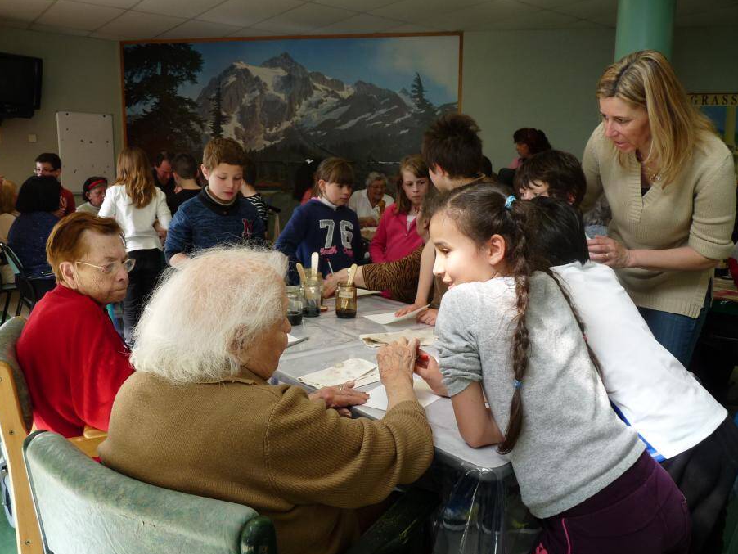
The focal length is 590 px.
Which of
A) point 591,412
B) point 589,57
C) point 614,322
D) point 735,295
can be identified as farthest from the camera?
point 589,57

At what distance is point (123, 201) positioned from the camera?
4213 millimetres

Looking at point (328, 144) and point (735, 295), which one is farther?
point (328, 144)

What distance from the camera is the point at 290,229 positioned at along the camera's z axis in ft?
10.7

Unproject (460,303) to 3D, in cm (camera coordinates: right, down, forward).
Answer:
(19, 5, 122)

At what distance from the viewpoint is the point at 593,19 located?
6.42m

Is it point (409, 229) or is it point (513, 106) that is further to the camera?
point (513, 106)

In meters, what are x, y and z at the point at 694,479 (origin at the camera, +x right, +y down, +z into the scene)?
(0.75, 0.47, 1.36)

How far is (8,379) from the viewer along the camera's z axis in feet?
4.37

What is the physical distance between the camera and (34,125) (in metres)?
7.28

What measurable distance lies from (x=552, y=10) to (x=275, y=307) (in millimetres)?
6034

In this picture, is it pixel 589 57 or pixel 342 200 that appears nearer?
pixel 342 200

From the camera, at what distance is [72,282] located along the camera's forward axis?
176 cm

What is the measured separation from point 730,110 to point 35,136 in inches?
325

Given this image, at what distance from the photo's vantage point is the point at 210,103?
790 cm

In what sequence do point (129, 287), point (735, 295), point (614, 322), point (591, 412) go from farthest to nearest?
point (129, 287)
point (735, 295)
point (614, 322)
point (591, 412)

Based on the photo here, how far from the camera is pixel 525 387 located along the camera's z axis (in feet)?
3.87

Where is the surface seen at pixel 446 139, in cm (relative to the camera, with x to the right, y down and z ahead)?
(31, -56, 240)

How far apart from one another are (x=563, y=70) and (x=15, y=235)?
5.96 m

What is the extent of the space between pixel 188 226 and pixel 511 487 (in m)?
2.41

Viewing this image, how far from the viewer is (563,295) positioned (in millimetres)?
1281

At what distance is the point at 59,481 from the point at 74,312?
2.72ft

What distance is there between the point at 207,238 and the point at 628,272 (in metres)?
2.10
